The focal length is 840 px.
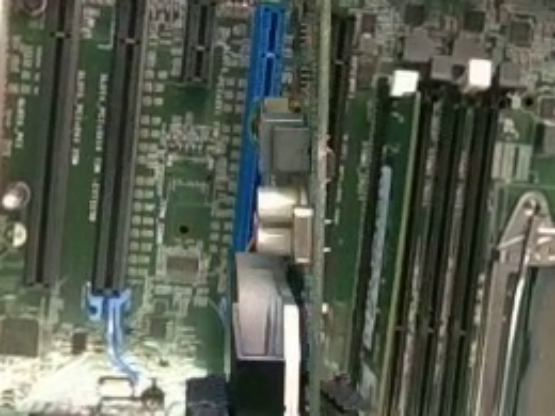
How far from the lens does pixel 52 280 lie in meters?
0.250

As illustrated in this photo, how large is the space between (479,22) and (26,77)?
0.138 metres

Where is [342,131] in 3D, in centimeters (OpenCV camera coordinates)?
(2.0, -2.4, 25.7)

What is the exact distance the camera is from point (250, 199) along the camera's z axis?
0.250 m

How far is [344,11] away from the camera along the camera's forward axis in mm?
252

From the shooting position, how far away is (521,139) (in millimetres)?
264

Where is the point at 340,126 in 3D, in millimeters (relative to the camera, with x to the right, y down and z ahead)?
(19, -25, 256)

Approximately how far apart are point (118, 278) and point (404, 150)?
0.311 ft

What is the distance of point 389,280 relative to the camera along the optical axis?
26.4cm

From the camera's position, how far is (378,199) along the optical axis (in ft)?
0.846

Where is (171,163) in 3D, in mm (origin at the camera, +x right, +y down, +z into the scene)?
(-32, -14, 253)

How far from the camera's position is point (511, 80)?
0.242 m

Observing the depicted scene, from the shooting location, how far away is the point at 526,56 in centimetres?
26.0

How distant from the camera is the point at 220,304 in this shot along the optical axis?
0.261 meters

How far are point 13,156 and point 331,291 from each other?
10.5 cm

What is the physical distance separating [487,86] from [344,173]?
5.0 cm

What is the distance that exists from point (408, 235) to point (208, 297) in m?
0.065

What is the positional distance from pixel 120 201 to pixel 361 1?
3.74 inches
